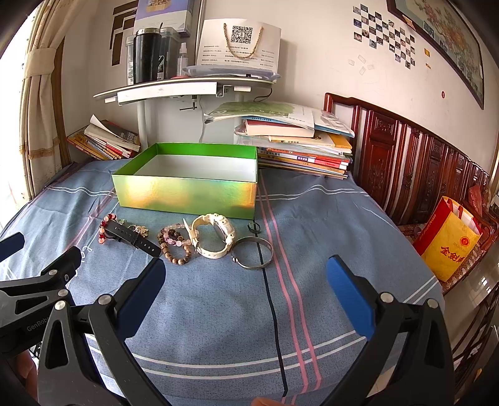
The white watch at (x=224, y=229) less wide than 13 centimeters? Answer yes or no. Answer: Yes.
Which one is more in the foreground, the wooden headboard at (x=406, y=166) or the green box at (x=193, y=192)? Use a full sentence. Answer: Comparing how far the wooden headboard at (x=406, y=166) and the green box at (x=193, y=192) are from the camera, the nearer is the green box.
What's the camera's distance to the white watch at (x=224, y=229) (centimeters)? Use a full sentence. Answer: The white watch at (x=224, y=229) lies at roughly 25.9 centimeters from the camera.
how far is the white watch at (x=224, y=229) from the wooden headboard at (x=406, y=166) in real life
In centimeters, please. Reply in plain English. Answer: Straight-line distance, the wooden headboard at (x=406, y=166) to the white watch at (x=224, y=229): 99.9 centimeters.
